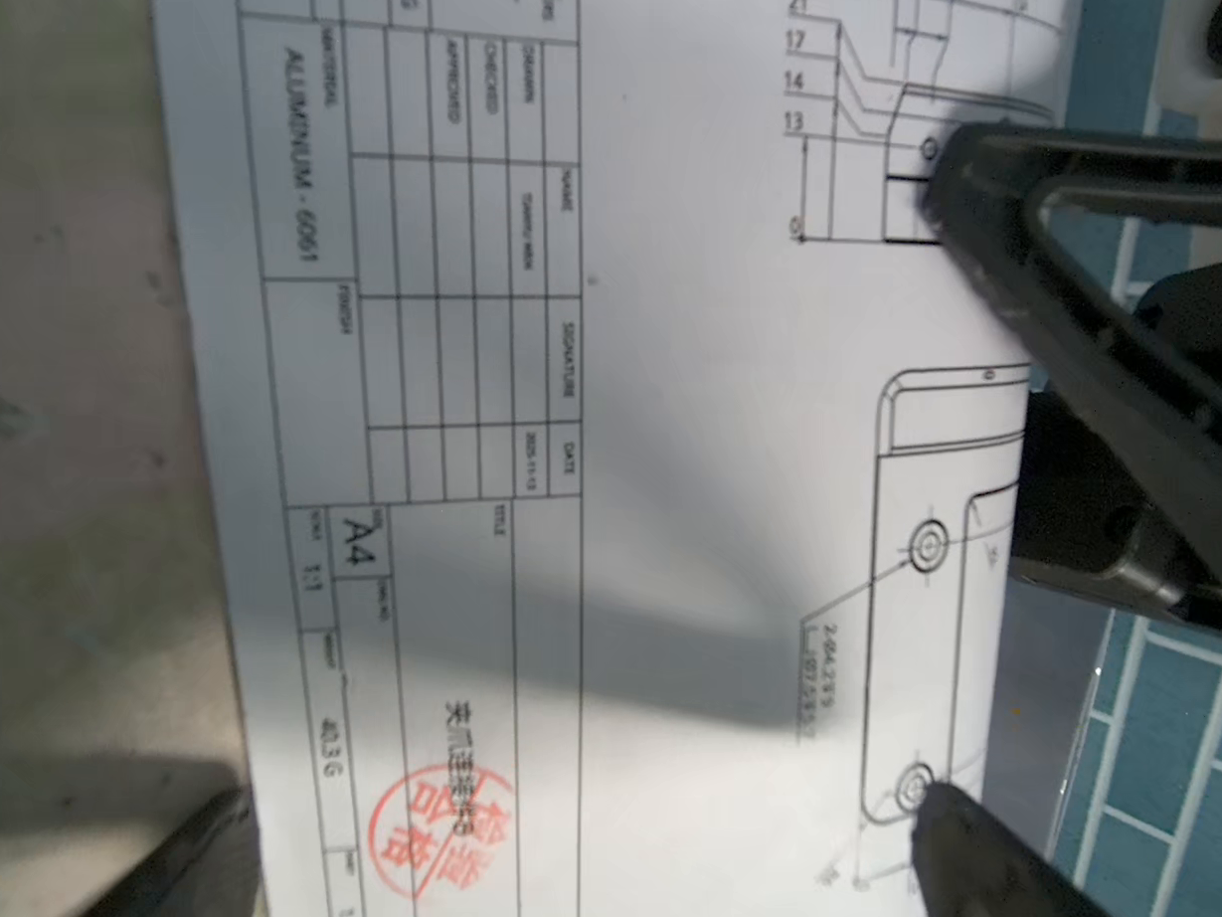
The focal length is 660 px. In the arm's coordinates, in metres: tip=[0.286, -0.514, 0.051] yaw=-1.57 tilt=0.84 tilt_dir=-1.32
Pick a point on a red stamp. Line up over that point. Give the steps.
Red stamp: at (443, 832)
Going straight down, the gripper lands at: (524, 773)
Gap right in the picture ≈ -0.009 m
Gap up in the picture ≈ -0.008 m
Picture right, in the arm's axes = (cos(yaw), sin(yaw)) = (cos(-1.57), sin(-1.57)) = (0.001, -1.000)
Picture up, in the arm's axes = (-sin(yaw), cos(yaw)) = (1.000, 0.001)
Move = gap right * picture right + gap up * picture up = -0.009 * (0.001, -1.000) + (-0.008) * (1.000, 0.001) = (-0.008, 0.009) m
New position = tip + move = (0.286, -0.514) + (-0.008, 0.009) = (0.278, -0.505) m
Distance to move = sqrt((-0.008)^2 + 0.009^2) = 0.012 m
Lined up before the move (within 0.02 m)? 0.012 < 0.02, so yes
